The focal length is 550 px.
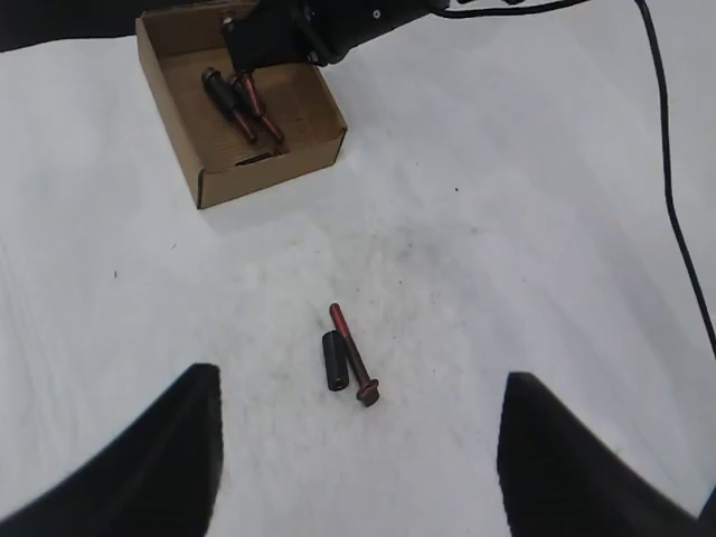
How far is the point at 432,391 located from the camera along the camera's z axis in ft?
1.41

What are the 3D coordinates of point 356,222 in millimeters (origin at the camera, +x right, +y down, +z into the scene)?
(-2, -21, 502)

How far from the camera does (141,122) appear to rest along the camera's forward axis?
0.49 m

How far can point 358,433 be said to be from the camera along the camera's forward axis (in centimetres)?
39.6

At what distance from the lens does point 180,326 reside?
1.339ft

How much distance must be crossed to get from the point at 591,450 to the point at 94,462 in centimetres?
8.2

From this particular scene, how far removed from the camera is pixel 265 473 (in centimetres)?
36.6

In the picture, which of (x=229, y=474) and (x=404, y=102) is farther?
(x=404, y=102)

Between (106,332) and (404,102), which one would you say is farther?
(404,102)

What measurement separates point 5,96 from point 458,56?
0.44 metres

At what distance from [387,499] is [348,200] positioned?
0.828 feet

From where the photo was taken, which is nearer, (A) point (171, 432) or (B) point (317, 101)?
(A) point (171, 432)

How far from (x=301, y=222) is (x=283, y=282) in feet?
0.21

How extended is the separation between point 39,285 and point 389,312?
263mm

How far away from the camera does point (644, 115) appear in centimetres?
65.3

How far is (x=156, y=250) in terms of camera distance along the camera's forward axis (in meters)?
0.44

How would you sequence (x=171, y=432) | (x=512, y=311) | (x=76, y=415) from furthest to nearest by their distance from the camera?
1. (x=512, y=311)
2. (x=76, y=415)
3. (x=171, y=432)

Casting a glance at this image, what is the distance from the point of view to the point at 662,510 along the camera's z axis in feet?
0.26

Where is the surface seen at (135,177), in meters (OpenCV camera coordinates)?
(-0.186, -0.057, 0.465)

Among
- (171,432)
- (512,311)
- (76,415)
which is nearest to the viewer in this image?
(171,432)

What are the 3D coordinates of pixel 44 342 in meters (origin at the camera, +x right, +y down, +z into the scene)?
(-0.211, 0.066, 0.375)

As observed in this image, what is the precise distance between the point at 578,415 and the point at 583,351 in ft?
1.35

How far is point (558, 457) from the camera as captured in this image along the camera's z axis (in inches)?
3.99
